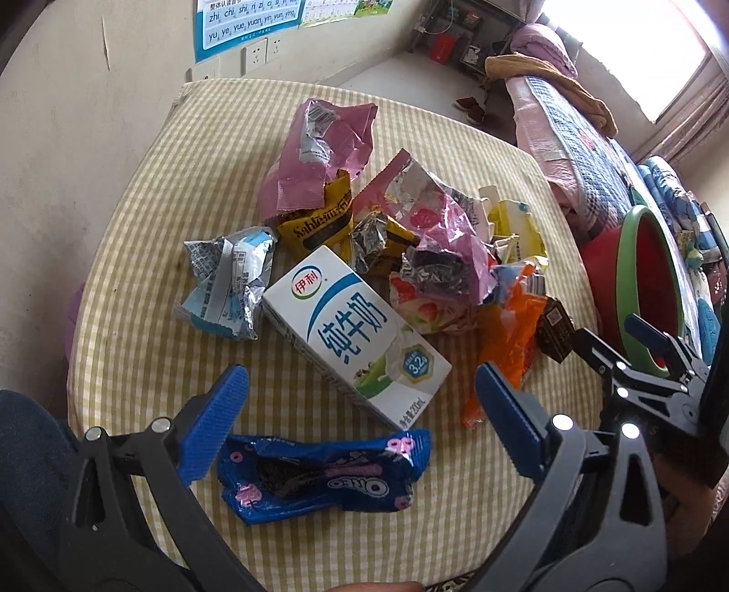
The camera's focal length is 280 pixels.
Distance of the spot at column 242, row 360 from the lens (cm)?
About 16.4 cm.
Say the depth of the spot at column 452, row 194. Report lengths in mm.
About 235 mm.
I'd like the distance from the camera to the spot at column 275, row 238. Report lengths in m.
About 0.186 m.
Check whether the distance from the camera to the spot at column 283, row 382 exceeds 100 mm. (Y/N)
Y.
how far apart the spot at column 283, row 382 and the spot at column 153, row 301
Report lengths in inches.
About 4.3 in.
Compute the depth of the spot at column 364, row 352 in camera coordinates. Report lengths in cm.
About 15.0 cm.
